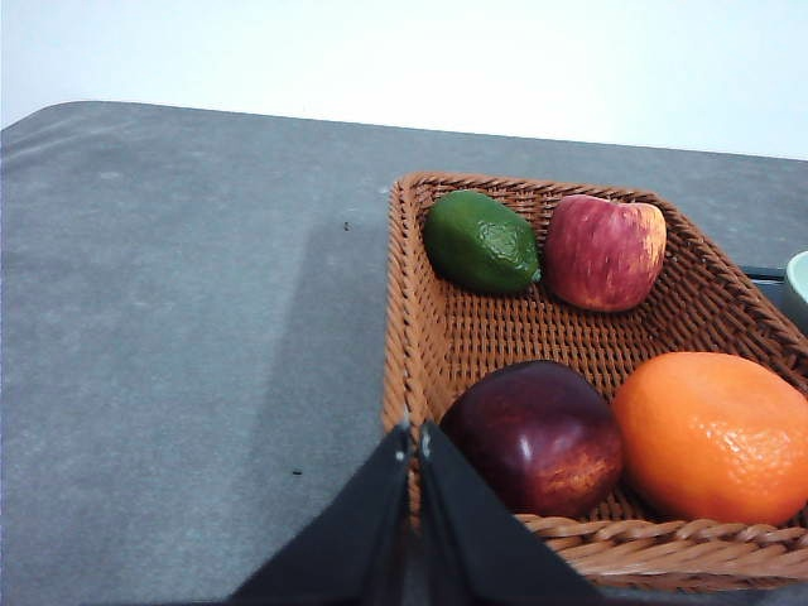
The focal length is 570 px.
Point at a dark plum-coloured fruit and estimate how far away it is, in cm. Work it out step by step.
Pixel: (539, 436)
Endpoints: (490, 374), (597, 503)
Size in pixels = sqrt((597 - 490)^2 + (503 - 374)^2) = 168 px
Actual size ≈ 5.9 cm
Depth = focal length * actual size / size in pixels = 570 * 5.9 / 168 = 20.0 cm
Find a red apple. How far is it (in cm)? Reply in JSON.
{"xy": [605, 250], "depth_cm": 33.0}
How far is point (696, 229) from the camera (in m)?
0.370
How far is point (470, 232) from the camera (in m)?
0.350
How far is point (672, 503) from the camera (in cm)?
21.6
